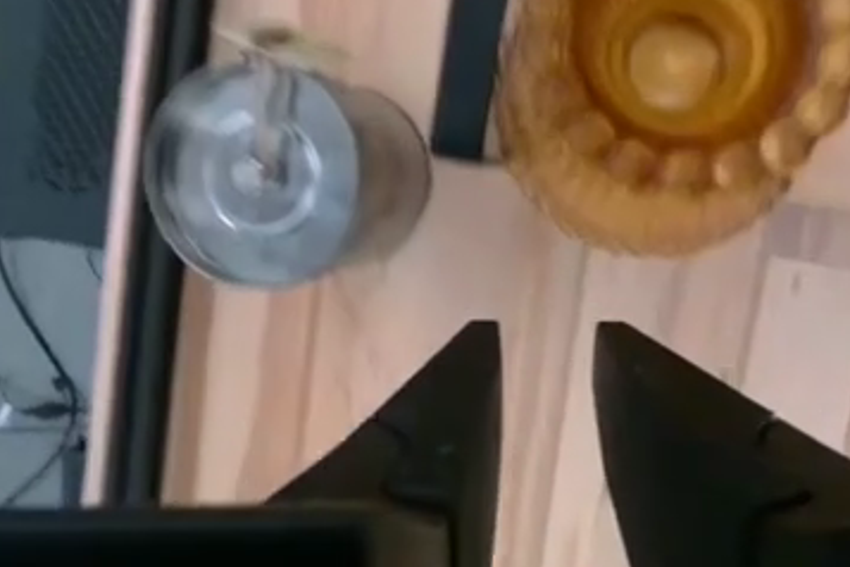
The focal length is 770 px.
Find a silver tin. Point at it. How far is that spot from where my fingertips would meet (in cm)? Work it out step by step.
Where the fingertips would meet: pixel (551, 363), depth ≈ 11.0 cm
Silver tin: pixel (265, 234), depth ≈ 25.7 cm
Ahead = object depth − fingertip depth = 25.7 − 11.0 = 14.7 cm
Right of the fingertips ≈ -8.2 cm
Down from the fingertips ≈ -1.7 cm
Distance = √(ahead² + right² + down²) = √(14.7² + (-8.2)² + (-1.7)²) = 16.9 cm
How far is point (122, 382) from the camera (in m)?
0.35
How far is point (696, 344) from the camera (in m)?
0.32
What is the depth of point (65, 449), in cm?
134.1
